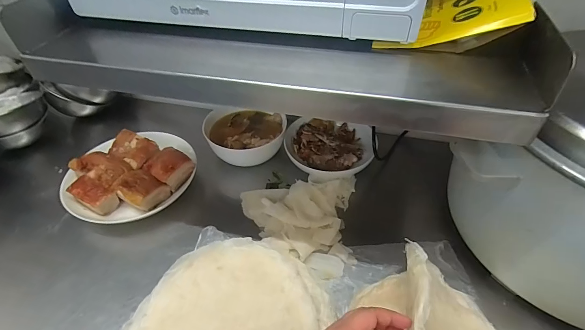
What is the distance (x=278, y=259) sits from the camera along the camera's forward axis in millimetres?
522

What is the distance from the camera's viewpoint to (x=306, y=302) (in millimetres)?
472

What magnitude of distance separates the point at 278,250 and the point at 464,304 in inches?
11.75

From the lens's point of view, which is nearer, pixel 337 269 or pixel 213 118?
pixel 337 269

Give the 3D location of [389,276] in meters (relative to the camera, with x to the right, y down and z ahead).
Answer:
(0.156, 0.179, 0.512)

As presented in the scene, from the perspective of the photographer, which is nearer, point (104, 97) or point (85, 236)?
point (85, 236)

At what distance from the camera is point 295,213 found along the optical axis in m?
0.600

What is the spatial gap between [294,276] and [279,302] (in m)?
0.047

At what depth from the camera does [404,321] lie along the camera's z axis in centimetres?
34.2

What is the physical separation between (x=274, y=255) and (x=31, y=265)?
42.9 centimetres

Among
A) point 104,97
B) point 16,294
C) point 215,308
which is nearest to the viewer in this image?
point 215,308

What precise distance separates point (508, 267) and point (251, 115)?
1.917 ft

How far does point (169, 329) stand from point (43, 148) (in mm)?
617

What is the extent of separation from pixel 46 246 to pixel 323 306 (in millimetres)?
517

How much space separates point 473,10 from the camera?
0.338 meters

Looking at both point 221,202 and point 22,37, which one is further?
point 221,202

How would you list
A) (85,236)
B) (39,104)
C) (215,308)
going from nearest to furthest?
(215,308) → (85,236) → (39,104)

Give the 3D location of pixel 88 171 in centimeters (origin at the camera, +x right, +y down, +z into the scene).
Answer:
(-39.8, 1.3, 62.0)

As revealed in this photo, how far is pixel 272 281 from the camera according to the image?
1.637 feet

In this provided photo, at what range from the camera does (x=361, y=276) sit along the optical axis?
53.1 centimetres

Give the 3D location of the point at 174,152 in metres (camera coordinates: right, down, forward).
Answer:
(-0.250, -0.027, 0.672)

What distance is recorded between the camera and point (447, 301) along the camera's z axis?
18.58 inches

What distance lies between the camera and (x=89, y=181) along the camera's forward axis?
607 millimetres
